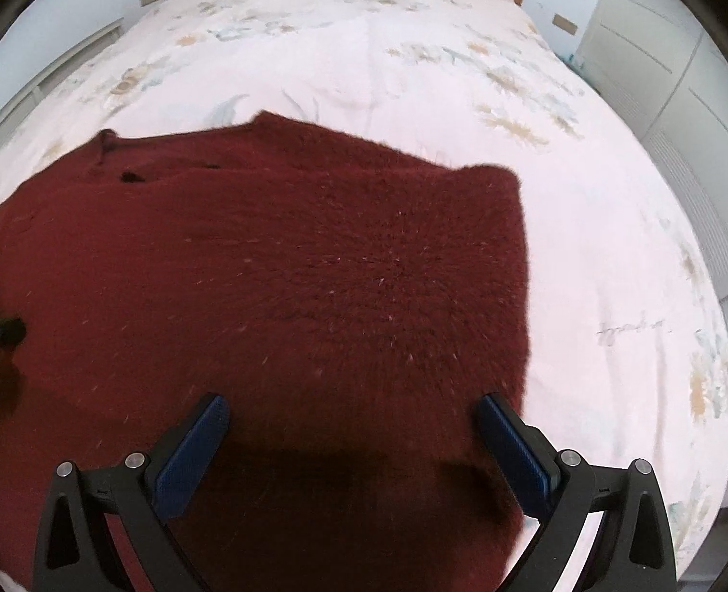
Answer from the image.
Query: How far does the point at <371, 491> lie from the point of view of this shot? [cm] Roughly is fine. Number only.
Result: 10
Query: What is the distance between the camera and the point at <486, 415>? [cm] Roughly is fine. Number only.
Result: 10
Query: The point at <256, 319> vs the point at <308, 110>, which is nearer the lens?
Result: point at <256, 319>
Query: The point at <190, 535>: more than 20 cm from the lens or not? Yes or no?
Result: No.
